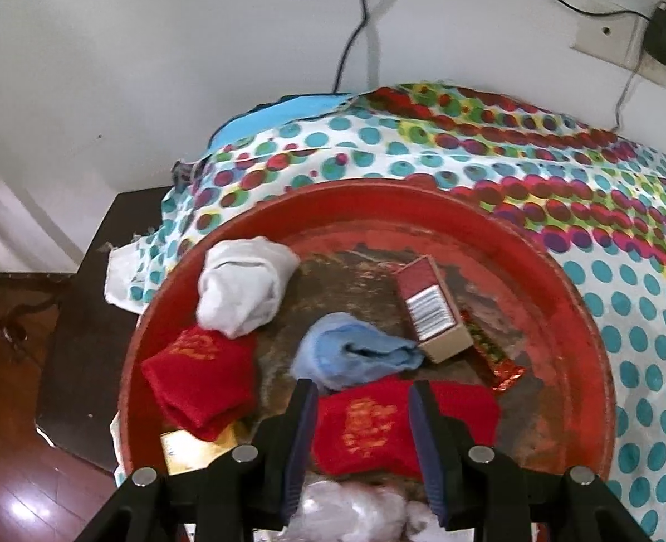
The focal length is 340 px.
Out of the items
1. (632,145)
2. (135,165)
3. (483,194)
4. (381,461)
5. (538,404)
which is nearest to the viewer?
(381,461)

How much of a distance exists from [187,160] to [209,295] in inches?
17.49

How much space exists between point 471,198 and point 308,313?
183 millimetres

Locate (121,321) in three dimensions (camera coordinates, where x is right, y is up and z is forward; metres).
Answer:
(-0.313, -0.067, 0.430)

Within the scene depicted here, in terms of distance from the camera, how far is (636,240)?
24.9 cm

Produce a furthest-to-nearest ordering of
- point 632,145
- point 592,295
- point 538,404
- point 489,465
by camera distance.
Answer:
1. point 632,145
2. point 592,295
3. point 538,404
4. point 489,465

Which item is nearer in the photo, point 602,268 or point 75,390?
point 602,268

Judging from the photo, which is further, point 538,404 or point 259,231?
point 259,231

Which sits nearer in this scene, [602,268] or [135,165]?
[602,268]

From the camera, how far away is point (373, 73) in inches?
14.92

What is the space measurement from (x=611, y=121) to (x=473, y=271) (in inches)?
14.53

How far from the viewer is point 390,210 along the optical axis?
0.273m

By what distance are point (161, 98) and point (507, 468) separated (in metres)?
0.572

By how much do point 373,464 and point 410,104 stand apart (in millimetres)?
365

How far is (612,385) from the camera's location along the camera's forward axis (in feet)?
0.499

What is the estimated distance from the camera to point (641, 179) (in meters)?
0.296

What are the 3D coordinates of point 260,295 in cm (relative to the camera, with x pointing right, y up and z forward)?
(-4.4, -1.4, 20.1)

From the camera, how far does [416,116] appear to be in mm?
360

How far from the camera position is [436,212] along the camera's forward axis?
25.8 cm

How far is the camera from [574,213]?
0.274 meters

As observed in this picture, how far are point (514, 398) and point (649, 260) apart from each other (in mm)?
227

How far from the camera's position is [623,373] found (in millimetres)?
185

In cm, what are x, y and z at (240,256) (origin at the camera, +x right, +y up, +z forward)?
(-5.7, 0.9, 20.6)
